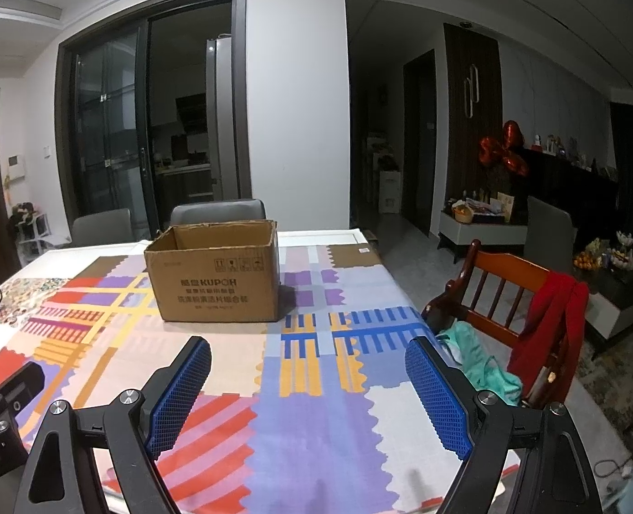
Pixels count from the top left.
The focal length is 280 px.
Query: Give me the depth of the spot at (363, 183). Report lengths in m.
Result: 4.14 m.
Query: Along the viewing direction, how far away is the spot at (456, 215)? Report lengths in m.
Result: 2.22 m.
Query: What distance separates the spot at (363, 183) from the spot at (492, 85)? Report lengths in m.
Result: 2.46 m.
Query: Figure out whether the spot at (492, 85) or the spot at (256, 218) is nearer the camera.
Result: The spot at (256, 218).
